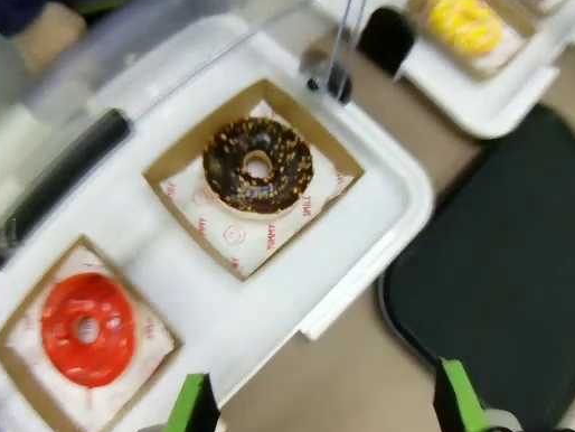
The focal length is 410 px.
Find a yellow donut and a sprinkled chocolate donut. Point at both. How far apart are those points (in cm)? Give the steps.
Yellow donut: pixel (468, 25), depth ≈ 37.6 cm
Sprinkled chocolate donut: pixel (244, 141), depth ≈ 33.3 cm
Offset across the image ≈ 28.8 cm
Depth offset = 37.6 − 33.3 = 4.3 cm
Distance = √(offset across the image² + depth offset²) = √(28.8² + 4.3²) = 29.1 cm
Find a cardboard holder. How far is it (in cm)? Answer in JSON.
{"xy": [16, 366], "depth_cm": 30.0}
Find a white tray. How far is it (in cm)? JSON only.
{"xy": [488, 108], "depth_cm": 38.6}
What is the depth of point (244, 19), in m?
0.399
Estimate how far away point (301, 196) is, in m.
0.355
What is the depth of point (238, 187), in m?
0.328
